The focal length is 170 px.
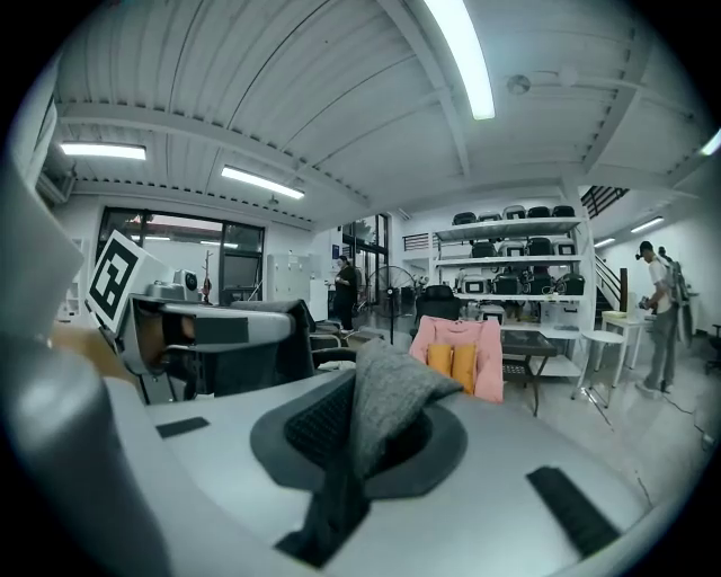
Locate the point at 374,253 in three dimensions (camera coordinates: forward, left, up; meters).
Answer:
(7.084, -0.481, 1.464)

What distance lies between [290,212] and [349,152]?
2419 mm

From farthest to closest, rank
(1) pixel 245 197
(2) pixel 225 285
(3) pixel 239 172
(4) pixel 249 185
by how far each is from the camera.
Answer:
(2) pixel 225 285
(1) pixel 245 197
(4) pixel 249 185
(3) pixel 239 172

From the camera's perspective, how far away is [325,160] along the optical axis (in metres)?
2.06

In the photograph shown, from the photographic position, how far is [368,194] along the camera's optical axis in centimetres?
308.4

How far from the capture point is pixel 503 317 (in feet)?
5.53

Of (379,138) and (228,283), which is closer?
(379,138)

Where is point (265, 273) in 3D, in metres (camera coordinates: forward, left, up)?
(3.594, 2.246, 0.331)

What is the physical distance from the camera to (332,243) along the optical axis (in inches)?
204.68

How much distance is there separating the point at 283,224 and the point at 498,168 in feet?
14.86

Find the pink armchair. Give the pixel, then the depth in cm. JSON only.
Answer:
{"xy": [488, 363], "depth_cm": 92.8}

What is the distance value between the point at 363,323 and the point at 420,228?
5.50m

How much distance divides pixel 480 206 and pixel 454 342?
5773mm

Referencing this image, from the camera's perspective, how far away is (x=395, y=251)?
7834 mm

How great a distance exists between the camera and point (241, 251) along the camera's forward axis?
11.281 feet

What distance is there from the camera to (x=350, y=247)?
19.802ft

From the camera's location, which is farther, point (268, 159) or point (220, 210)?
point (220, 210)

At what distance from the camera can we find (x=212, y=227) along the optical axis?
9.367ft
